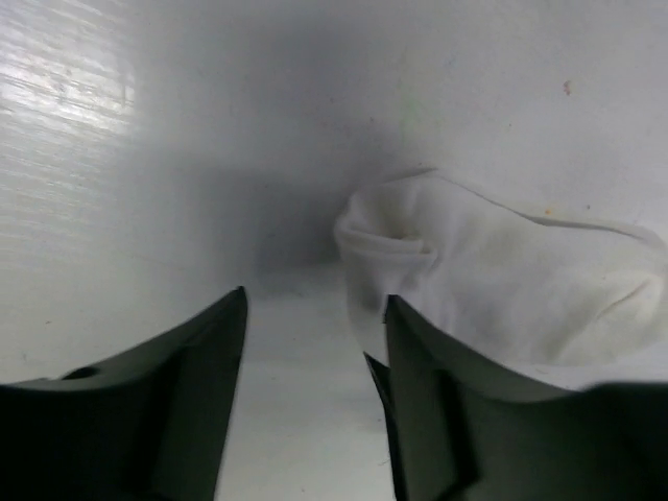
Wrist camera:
Find the distance between the spot at x=665, y=292 and the camera. (in inches) Answer in JSON.
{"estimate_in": 9.9}

Quick one: the spot at x=515, y=73 or the spot at x=55, y=36, which is farther out from the camera? Answer in JSON.
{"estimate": "spot at x=515, y=73"}

In this picture, how far from the camera is the spot at x=614, y=34 (inches)? Answer in JSON.
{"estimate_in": 5.7}

How much farther from the camera is the spot at x=330, y=62 than the spot at x=541, y=471 (inches)? Answer in JSON.
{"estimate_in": 3.2}

distance the spot at x=330, y=62 and the spot at x=614, y=34
(in inches) Answer in JSON.
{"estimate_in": 4.1}

